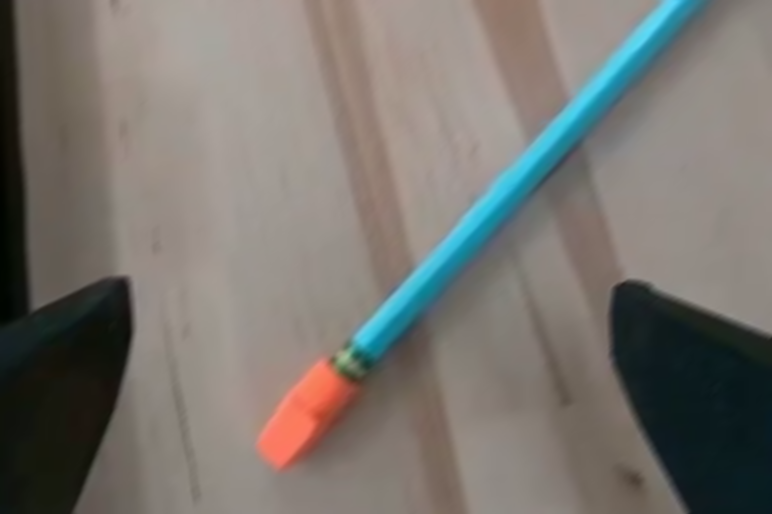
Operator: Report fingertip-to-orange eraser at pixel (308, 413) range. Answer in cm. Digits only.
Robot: 4.1
